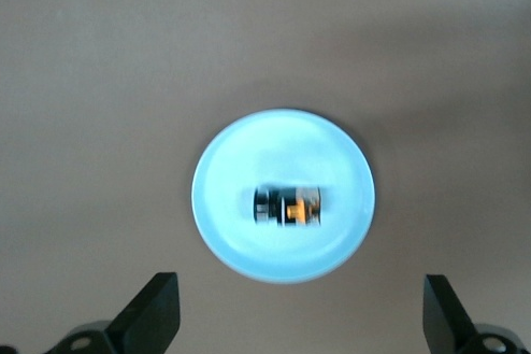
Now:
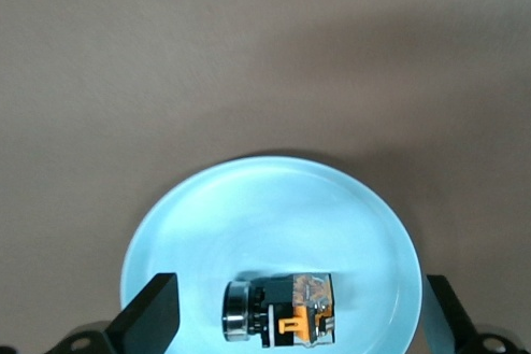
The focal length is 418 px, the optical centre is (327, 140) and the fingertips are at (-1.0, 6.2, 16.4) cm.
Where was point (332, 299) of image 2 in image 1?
[319, 199]
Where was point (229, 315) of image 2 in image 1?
[258, 205]
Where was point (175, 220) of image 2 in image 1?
[224, 150]
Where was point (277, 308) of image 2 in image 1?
[287, 199]
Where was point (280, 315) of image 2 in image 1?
[289, 203]
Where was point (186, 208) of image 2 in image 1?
[231, 143]
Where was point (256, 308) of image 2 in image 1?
[273, 201]
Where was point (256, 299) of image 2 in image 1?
[273, 196]
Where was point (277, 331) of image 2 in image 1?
[286, 216]
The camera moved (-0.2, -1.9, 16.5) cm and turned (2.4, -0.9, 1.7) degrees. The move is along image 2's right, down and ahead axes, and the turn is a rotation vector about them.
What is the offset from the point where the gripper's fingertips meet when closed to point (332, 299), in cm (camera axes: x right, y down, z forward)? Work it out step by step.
Same point in image 1: (319, 199)
Lens distortion: small
With the camera's turn undone = (319, 199) rotated by (-2.4, 0.9, -1.7) degrees = (328, 217)
Shift in y = 217 − 299 = -82 px
Pixels from centre = 217 − 140 = 77 px
Depth = (focal length × move down − pixels from centre × move ahead) ÷ shift = (418 × (-1.9) − 77 × 16.5) ÷ (-82) = (-794.2 − 1270.5) ÷ (-82) = -2064.7 ÷ (-82) = 25.2 cm
Right of the camera = (x − centre x) × depth ÷ focal length = (332 − 327) × 25.2 ÷ 418 = 0.3 cm
Down from the camera = (y − centre y) × depth ÷ focal length = (299 − 140) × 25.2 ÷ 418 = 9.6 cm
From the fingertips = (right, down, depth) − fingertips = (0.3, 9.6, 25.2) − (-1.0, 6.2, 16.4) = (1.3, 3.4, 8.8) cm
If I closed now, would that point be between the fingertips? no
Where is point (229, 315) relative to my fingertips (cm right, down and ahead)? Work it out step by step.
Same point in image 1: (258, 205)
Lens distortion: small
With the camera's turn undone = (258, 205) rotated by (-2.4, 0.9, -1.7) degrees = (266, 225)
Shift in y = 225 − 315 = -90 px
Pixels from centre = 225 − 140 = 85 px
Depth = (focal length × move down − pixels from centre × move ahead) ÷ shift = (418 × (-1.9) − 85 × 16.5) ÷ (-90) = (-794.2 − 1402.5) ÷ (-90) = -2196.7 ÷ (-90) = 24.4 cm
Right of the camera = (x − centre x) × depth ÷ focal length = (229 − 327) × 24.4 ÷ 418 = -5.7 cm
Down from the camera = (y − centre y) × depth ÷ focal length = (315 − 140) × 24.4 ÷ 418 = 10.2 cm
From the fingertips = (right, down, depth) − fingertips = (-5.7, 10.2, 24.4) − (-1.0, 6.2, 16.4) = (-4.7, 4.0, 8.0) cm
If I closed now, would that point be between the fingertips? no
